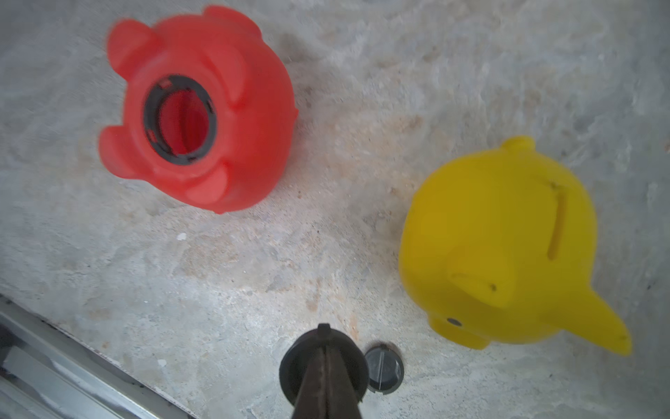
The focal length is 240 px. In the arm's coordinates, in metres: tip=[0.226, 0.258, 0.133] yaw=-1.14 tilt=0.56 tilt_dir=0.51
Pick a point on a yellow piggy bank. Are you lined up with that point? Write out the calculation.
Yellow piggy bank: pixel (500, 246)
Where the gripper would land: (332, 294)
Error right in the image ~ 0.083 m
Error up in the image ~ 0.041 m
Image right, in the arm's axes = (cos(yaw), sin(yaw)) = (cos(-1.14), sin(-1.14)) = (0.418, -0.909)
Image up, in the arm's axes = (-sin(yaw), cos(yaw)) = (0.909, 0.418)
Move = error right * image right + error up * image up = 0.083 * (0.418, -0.909) + 0.041 * (0.909, 0.418) = (0.072, -0.058) m
Target = tip + move = (0.226, 0.258) + (0.072, -0.058) = (0.298, 0.200) m
Distance to move = sqrt(0.072**2 + (-0.058)**2) = 0.092 m
Lined up (within 0.02 m)? 0.092 >= 0.02, so no
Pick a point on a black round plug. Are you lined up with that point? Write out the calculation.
Black round plug: pixel (290, 366)
Where the gripper would land: (332, 294)
Error right in the image ~ -0.013 m
Error up in the image ~ -0.002 m
Image right, in the arm's axes = (cos(yaw), sin(yaw)) = (cos(-1.14), sin(-1.14)) = (0.418, -0.909)
Image up, in the arm's axes = (-sin(yaw), cos(yaw)) = (0.909, 0.418)
Move = error right * image right + error up * image up = -0.013 * (0.418, -0.909) + (-0.002) * (0.909, 0.418) = (-0.007, 0.011) m
Target = tip + move = (0.226, 0.258) + (-0.007, 0.011) = (0.219, 0.269) m
Distance to move = sqrt((-0.007)**2 + 0.011**2) = 0.013 m
Lined up (within 0.02 m)? 0.013 < 0.02, so yes
